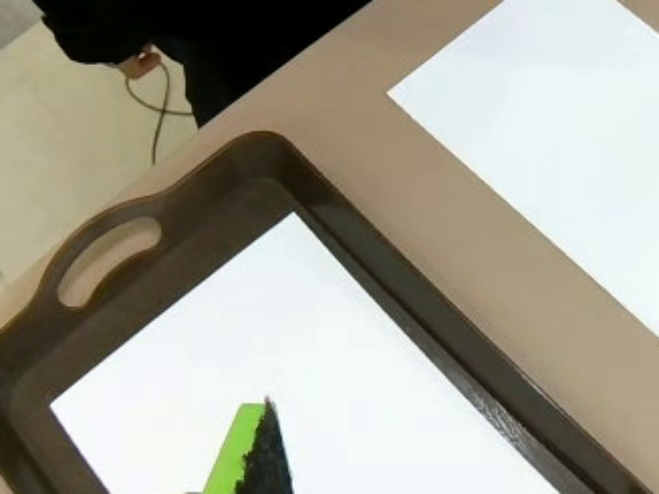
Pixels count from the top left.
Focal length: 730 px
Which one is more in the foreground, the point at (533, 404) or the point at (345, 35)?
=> The point at (533, 404)
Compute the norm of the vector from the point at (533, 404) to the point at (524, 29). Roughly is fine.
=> 30 cm
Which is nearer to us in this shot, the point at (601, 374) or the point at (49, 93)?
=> The point at (601, 374)
